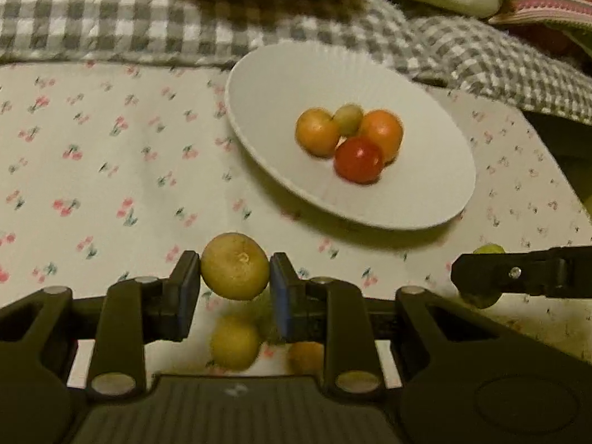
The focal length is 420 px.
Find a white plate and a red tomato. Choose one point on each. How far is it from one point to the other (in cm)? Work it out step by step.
White plate: pixel (425, 187), depth ≈ 29.9 cm
Red tomato: pixel (357, 157), depth ≈ 29.2 cm
Gap in the image plane ≈ 6.4 cm
Depth gap = 29.9 - 29.2 = 0.7 cm
Straight-line distance = sqrt(gap in the image plane^2 + depth gap^2) = sqrt(6.4^2 + 0.7^2) = 6.4 cm
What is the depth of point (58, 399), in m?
0.053
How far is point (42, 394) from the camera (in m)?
0.053
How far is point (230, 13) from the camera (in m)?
0.387
